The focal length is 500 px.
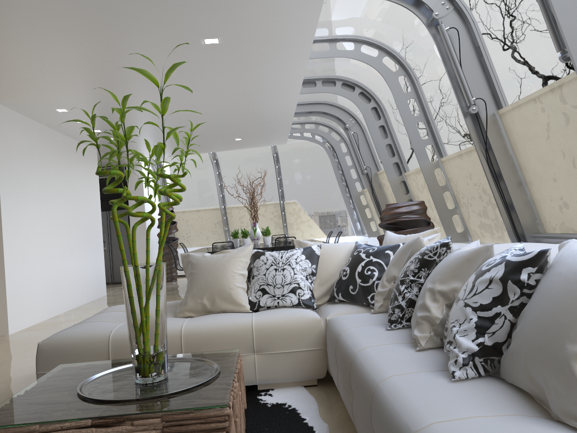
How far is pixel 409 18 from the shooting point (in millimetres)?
5054

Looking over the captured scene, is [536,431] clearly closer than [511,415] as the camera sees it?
Yes

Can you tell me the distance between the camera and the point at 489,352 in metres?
1.72

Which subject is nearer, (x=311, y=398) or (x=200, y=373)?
(x=200, y=373)

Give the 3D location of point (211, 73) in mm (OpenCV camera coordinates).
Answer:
(-889, -1651, 5777)

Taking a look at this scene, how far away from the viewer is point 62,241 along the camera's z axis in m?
7.98

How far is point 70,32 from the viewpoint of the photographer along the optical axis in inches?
172

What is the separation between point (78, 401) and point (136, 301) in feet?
1.47

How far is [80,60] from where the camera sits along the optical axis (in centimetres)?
504

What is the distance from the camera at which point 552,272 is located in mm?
1575

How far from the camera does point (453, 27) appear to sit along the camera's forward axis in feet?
13.9

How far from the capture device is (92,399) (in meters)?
2.03

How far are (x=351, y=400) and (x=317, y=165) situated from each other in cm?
1018

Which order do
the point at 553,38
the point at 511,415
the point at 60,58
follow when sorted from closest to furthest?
1. the point at 511,415
2. the point at 553,38
3. the point at 60,58

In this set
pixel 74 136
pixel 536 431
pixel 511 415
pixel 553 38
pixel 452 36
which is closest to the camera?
pixel 536 431

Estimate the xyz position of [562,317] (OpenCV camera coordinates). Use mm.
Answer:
(767, 282, 1400)

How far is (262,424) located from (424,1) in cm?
364

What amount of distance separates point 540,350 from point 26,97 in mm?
6433

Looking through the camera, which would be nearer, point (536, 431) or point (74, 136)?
point (536, 431)

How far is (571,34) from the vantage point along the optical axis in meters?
2.86

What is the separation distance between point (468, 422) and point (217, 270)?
8.12ft

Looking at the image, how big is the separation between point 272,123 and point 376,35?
3310 mm

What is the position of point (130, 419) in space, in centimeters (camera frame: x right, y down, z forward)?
(-59, 75, 185)
